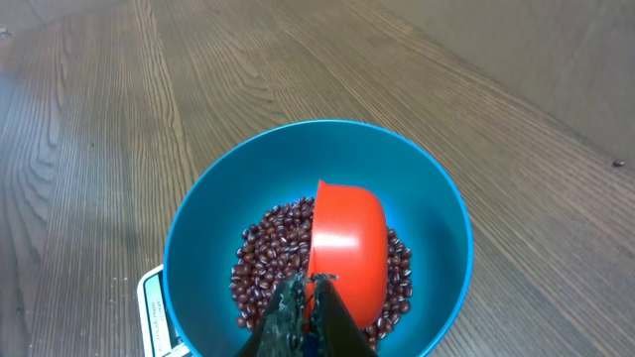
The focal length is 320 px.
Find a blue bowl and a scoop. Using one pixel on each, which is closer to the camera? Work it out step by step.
Blue bowl: pixel (347, 153), depth ≈ 23.6 cm
Scoop: pixel (349, 243), depth ≈ 12.5 cm
Compare the depths: 12.5 < 23.6
Closer: scoop
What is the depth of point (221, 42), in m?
0.546
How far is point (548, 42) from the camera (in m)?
0.316
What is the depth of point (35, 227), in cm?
33.5
